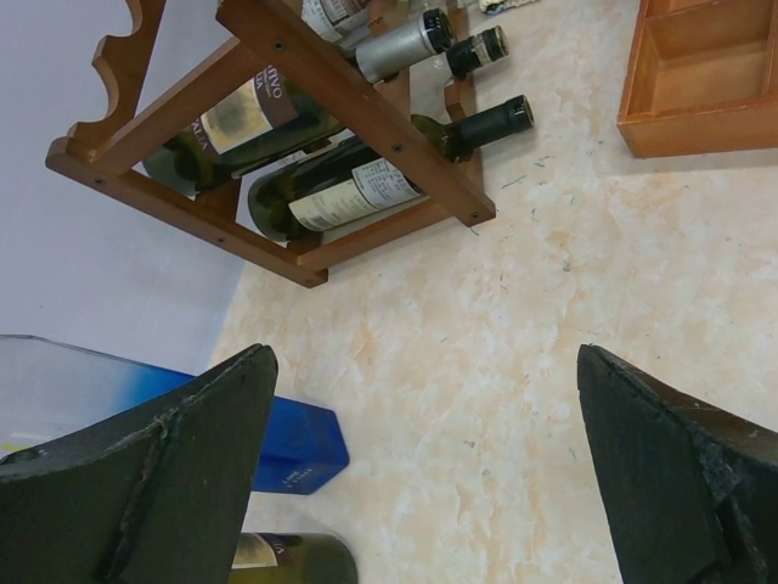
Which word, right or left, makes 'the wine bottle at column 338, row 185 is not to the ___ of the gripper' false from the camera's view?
Left.
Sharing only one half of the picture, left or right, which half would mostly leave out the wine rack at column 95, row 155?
Right.
